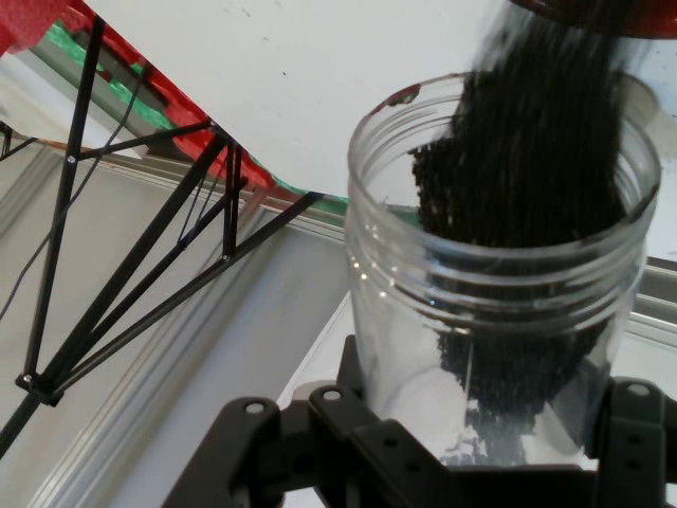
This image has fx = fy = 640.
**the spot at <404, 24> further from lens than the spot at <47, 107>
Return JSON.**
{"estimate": false}

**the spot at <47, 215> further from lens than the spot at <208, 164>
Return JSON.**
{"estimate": true}

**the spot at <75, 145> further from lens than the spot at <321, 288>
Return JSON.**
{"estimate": false}

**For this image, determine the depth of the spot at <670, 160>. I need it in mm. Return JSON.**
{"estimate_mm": 340}

